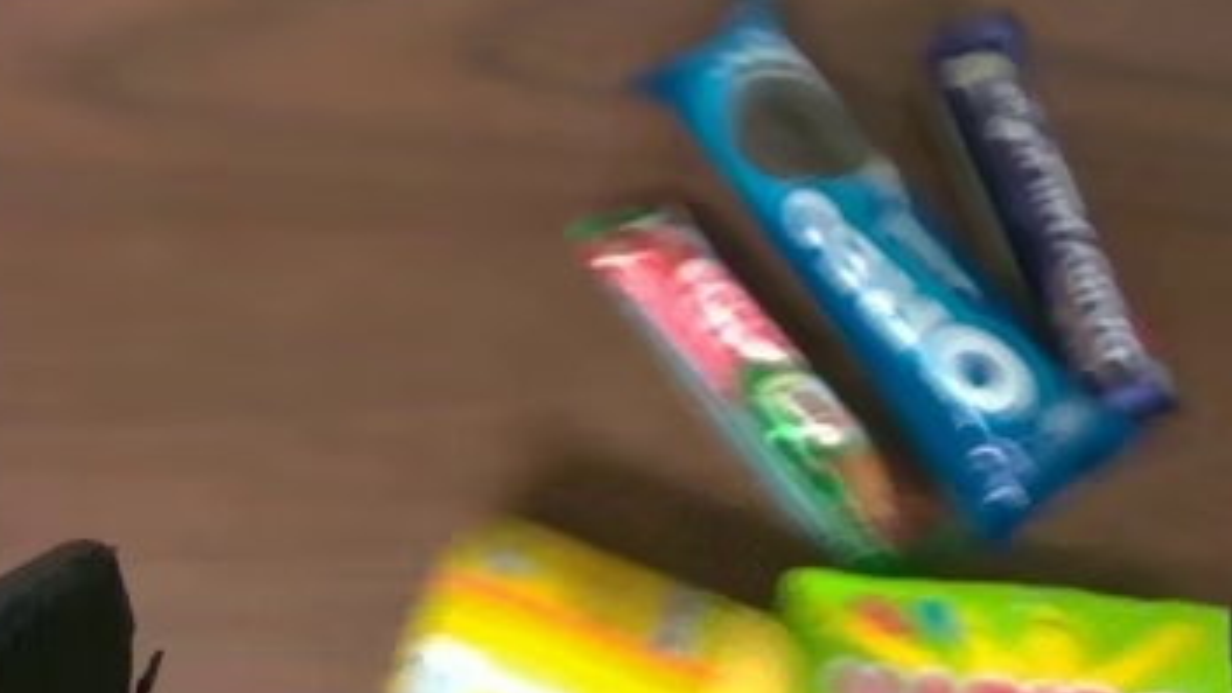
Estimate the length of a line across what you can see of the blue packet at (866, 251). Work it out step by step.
Physical size ≈ 16.8 cm
Opposite edges: (696, 46), (1063, 487)
Size in the image = sqrt((1063 - 696)^2 + (487 - 46)^2) = 574 px
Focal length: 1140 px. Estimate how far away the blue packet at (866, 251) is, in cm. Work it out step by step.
Distance = focal length * physical size / size in the image = 1140 * 16.8 / 574 = 33.4 cm
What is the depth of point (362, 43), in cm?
38.9
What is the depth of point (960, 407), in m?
0.323
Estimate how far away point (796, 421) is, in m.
0.328
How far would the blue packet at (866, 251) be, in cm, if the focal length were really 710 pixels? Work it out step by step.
Distance = focal length * physical size / size in the image = 710 * 16.8 / 574 = 20.8 cm
